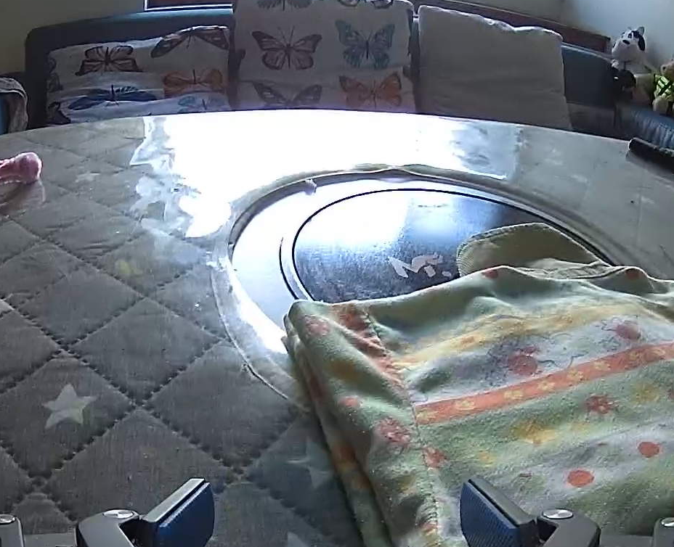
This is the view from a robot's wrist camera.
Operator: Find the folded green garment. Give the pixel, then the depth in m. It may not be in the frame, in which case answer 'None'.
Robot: (566, 387), 0.20 m
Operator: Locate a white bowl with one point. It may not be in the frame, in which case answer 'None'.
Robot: None
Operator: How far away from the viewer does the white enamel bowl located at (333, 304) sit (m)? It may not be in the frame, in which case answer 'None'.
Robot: None
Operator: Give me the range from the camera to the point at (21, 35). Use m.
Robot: about 1.58 m
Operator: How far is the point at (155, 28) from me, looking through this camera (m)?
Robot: about 1.61 m
